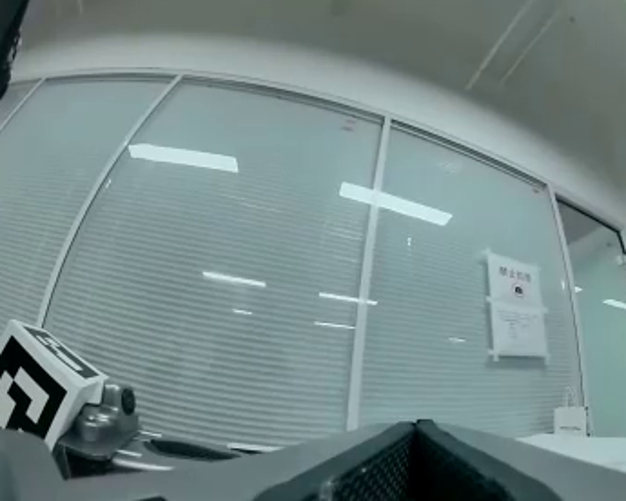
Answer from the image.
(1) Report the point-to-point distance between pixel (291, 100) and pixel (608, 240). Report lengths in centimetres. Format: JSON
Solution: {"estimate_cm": 227.8}
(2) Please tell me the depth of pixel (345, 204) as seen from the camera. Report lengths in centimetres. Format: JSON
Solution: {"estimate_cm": 107.8}
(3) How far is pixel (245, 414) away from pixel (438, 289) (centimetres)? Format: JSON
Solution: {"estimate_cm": 76.9}
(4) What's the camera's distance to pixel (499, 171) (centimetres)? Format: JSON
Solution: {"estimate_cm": 126.9}
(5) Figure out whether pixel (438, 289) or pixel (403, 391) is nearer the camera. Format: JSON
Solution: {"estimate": "pixel (403, 391)"}
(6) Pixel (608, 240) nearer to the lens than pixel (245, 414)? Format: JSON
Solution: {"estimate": false}
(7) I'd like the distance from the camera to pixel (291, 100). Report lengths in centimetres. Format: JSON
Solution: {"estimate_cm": 133.5}
